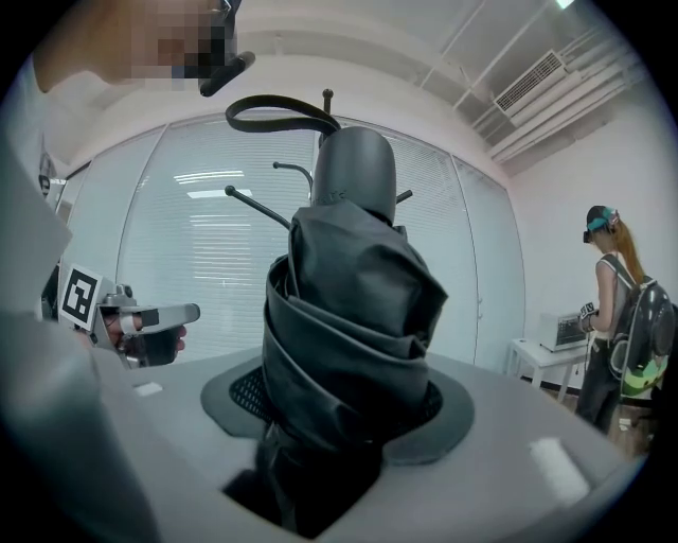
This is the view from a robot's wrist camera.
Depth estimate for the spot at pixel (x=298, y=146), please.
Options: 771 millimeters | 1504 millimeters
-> 771 millimeters
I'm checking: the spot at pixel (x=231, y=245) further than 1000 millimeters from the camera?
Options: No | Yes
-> No
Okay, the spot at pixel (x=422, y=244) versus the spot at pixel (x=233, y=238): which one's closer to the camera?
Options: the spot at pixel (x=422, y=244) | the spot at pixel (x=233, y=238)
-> the spot at pixel (x=233, y=238)
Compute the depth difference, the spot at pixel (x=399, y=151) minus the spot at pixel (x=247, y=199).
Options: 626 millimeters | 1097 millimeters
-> 626 millimeters
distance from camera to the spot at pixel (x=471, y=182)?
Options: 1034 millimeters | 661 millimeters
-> 1034 millimeters
